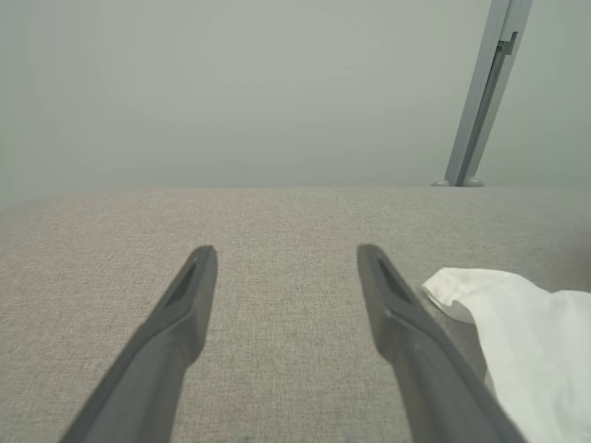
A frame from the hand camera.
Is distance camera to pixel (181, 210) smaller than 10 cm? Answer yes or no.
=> no
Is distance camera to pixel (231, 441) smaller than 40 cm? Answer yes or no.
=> yes
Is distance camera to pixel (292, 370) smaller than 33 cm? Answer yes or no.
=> yes
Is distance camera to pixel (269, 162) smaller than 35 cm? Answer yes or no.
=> no
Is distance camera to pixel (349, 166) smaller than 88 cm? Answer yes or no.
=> yes
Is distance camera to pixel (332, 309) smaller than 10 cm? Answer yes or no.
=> no
